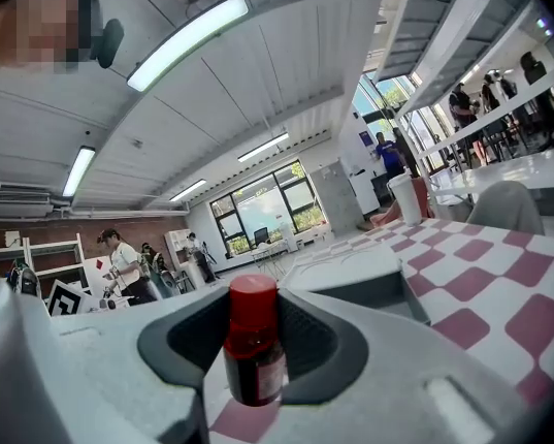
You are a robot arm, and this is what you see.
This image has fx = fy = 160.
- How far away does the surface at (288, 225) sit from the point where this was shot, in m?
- Maybe 4.346 m.
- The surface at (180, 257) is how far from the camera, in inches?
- The surface at (180, 257) sits about 167.0 in away.
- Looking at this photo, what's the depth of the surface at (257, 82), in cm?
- It's roughly 174.0 cm from the lens.
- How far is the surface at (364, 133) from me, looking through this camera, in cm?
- 404.2 cm.
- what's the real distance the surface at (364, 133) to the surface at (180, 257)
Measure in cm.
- roughly 679.3 cm
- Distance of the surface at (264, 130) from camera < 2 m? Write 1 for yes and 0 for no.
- 0
